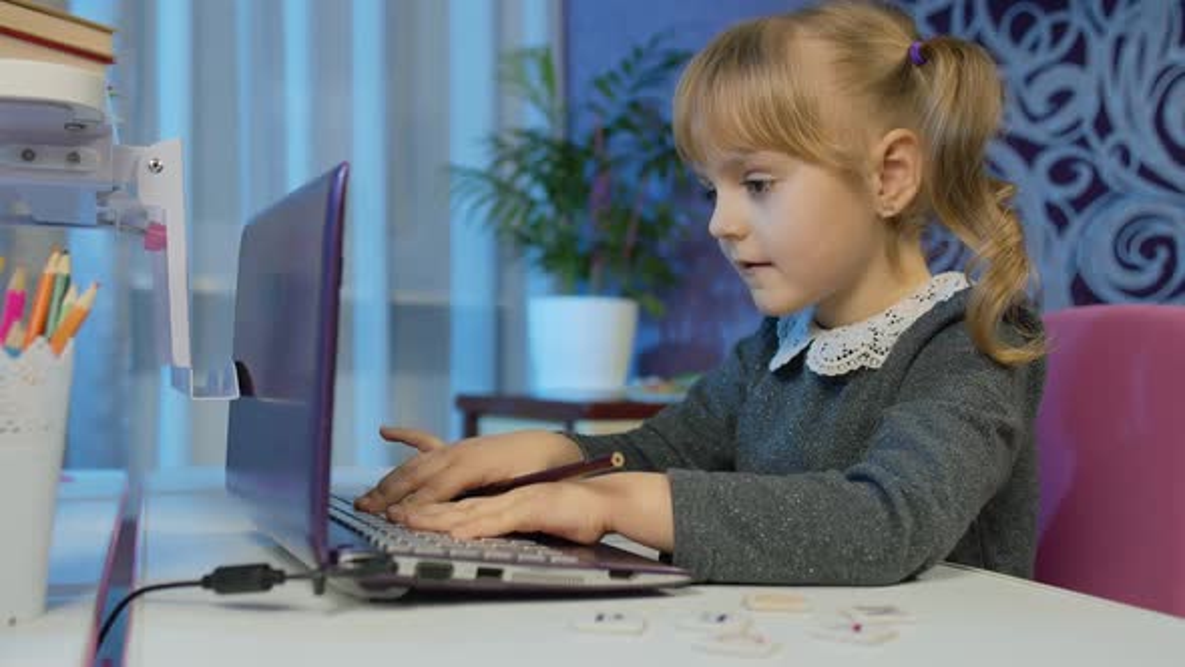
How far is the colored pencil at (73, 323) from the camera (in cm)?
61.9
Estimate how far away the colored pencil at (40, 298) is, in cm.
61.8
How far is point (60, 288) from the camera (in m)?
0.63
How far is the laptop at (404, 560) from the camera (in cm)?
65.3
